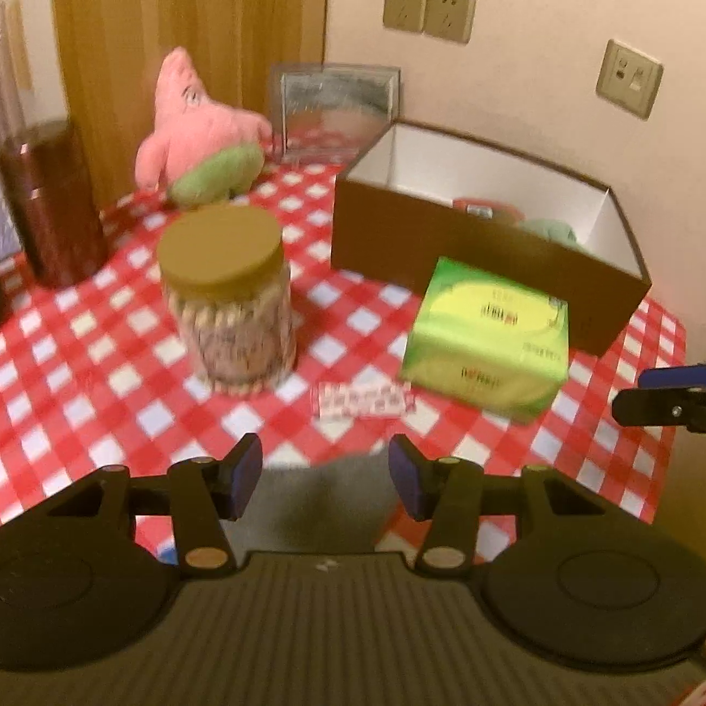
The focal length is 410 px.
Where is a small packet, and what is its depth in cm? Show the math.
Location: (334, 401)
Edges: (312, 401), (414, 400)
Size in pixels = √((414 - 312)² + (401 - 400)²) = 102 px
Real size ≈ 8.9 cm
Depth = focal length × real size / size in pixels = 410 × 8.9 / 102 = 35.8 cm
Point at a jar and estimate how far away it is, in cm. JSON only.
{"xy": [226, 275], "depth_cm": 25.1}
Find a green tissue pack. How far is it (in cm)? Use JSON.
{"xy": [488, 341], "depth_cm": 29.1}
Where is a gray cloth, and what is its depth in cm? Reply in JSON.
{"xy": [301, 523], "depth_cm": 25.9}
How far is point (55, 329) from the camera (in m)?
0.380
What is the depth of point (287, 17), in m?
0.550
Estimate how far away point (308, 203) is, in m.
0.556
